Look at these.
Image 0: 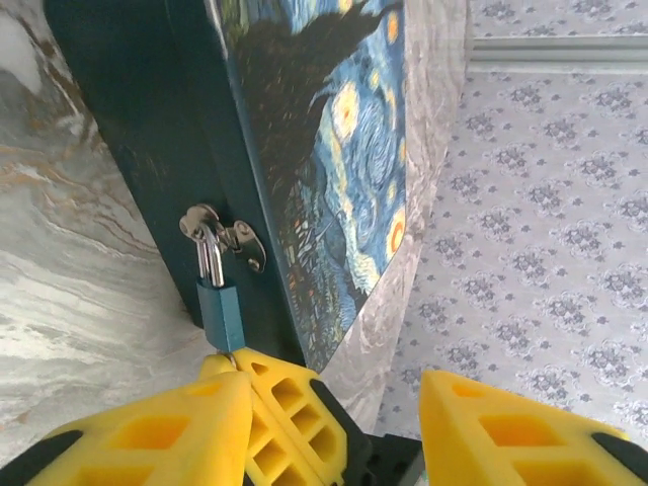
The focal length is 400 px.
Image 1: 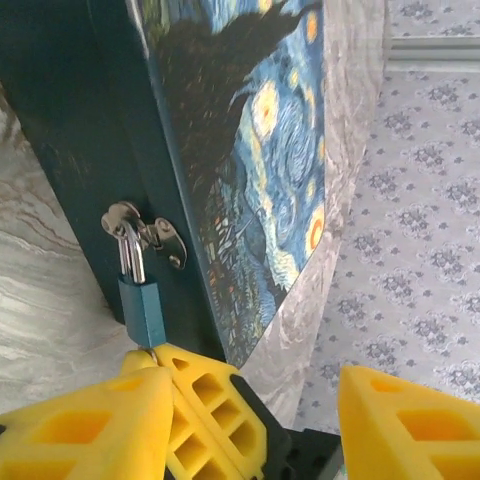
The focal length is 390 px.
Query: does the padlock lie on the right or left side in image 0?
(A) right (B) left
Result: B
